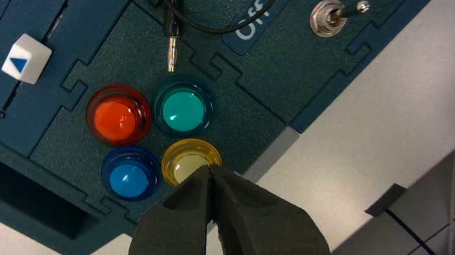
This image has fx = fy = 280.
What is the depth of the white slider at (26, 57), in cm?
12.4
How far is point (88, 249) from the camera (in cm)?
17.5
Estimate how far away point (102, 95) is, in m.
0.139
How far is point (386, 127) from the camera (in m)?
0.246
